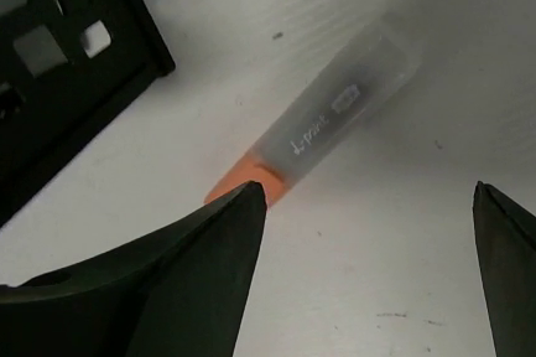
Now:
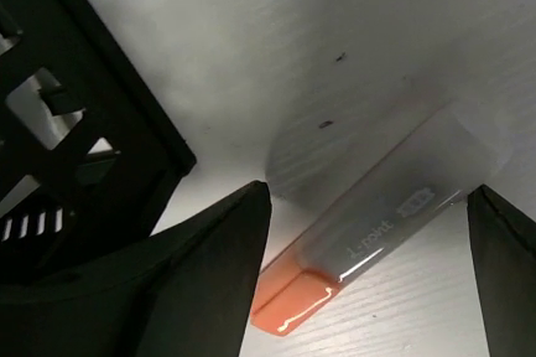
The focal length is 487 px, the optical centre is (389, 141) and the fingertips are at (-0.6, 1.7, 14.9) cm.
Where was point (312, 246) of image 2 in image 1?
[264, 144]
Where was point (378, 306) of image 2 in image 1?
[322, 220]
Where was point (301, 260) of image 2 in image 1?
[254, 157]
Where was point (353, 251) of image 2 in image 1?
[296, 145]
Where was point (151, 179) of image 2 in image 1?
[131, 71]
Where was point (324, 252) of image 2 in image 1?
[273, 147]
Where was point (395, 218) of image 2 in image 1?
[330, 114]
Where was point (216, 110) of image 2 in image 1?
[192, 20]
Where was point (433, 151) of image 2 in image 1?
[362, 60]
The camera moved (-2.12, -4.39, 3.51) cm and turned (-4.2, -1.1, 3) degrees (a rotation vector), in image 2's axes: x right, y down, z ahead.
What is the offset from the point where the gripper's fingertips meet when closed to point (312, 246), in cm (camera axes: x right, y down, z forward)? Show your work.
Same point in image 1: (264, 144)
Lens distortion: small
Without the rotation = (264, 144) rotated by (4.2, 1.1, -3) degrees = (273, 115)
Disparity in y = 115 - 246 = -131 px
Pixels from centre = 115 - 141 = -26 px
Depth = (focal length * move down - pixels from centre * move ahead) / disparity = (487 * (-4.39) - (-26) * 3.51) / (-131) = (-2137.93 - (-91.26)) / (-131) = -2046.67 / (-131) = 15.6 cm
Right of the camera = (x - centre x) * depth / focal length = (312 - 389) * 15.6 / 487 = -2.5 cm
Down from the camera = (y - centre y) * depth / focal length = (246 - 141) * 15.6 / 487 = 3.4 cm
From the fingertips = (right, down, depth) - fingertips = (-2.5, 3.4, 15.6) - (-0.6, 1.7, 14.9) = (-1.9, 1.7, 0.7) cm
Between the fingers? maybe
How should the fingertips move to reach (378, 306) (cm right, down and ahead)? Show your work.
Same point in image 1: (322, 220)
Lens distortion: small
Without the rotation = (322, 220) rotated by (4.2, 1.1, -3) degrees = (335, 187)
Disparity in y = 187 - 306 = -119 px
Pixels from centre = 187 - 141 = 46 px
Depth = (focal length * move down - pixels from centre * move ahead) / disparity = (487 * (-4.39) - 46 * 3.51) / (-119) = (-2137.93 - 161.46) / (-119) = -2299.39 / (-119) = 19.3 cm
Right of the camera = (x - centre x) * depth / focal length = (378 - 389) * 19.3 / 487 = -0.4 cm
Down from the camera = (y - centre y) * depth / focal length = (306 - 141) * 19.3 / 487 = 6.5 cm
From the fingertips = (right, down, depth) - fingertips = (-0.4, 6.5, 19.3) - (-0.6, 1.7, 14.9) = (0.2, 4.8, 4.4) cm
Between the fingers? no
